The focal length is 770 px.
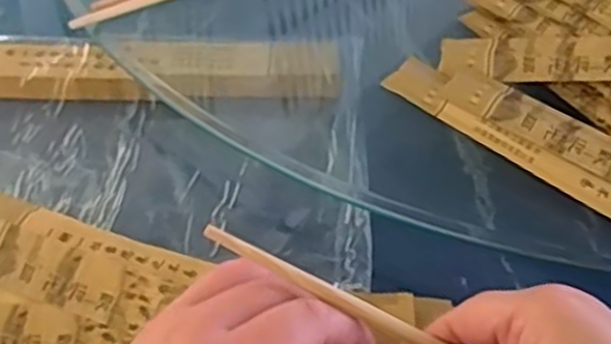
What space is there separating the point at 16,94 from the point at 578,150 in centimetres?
32.1

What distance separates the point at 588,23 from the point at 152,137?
25.5 centimetres

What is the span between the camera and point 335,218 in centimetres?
41.0

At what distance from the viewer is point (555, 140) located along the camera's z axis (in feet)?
1.265

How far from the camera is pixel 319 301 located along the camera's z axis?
29.8 centimetres

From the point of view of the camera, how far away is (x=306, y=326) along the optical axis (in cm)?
28.8

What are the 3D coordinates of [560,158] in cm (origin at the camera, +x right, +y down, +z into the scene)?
(13.0, -0.7, 38.1)

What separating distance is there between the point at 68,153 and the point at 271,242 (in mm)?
133

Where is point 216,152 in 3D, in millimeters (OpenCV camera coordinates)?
(-50, -10, 442)

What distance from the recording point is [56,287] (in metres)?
0.379

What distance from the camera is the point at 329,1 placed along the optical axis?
604 millimetres

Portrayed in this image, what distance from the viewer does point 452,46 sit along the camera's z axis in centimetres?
43.5

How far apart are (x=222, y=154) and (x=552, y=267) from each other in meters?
0.192

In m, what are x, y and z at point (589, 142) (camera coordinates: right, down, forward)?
(0.144, -0.015, 0.380)

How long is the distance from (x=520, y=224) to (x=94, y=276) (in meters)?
0.219

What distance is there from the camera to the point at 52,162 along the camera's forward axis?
44.4 cm

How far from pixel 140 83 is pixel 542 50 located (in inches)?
9.17

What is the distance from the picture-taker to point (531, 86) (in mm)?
418

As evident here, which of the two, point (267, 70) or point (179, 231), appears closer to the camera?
point (179, 231)
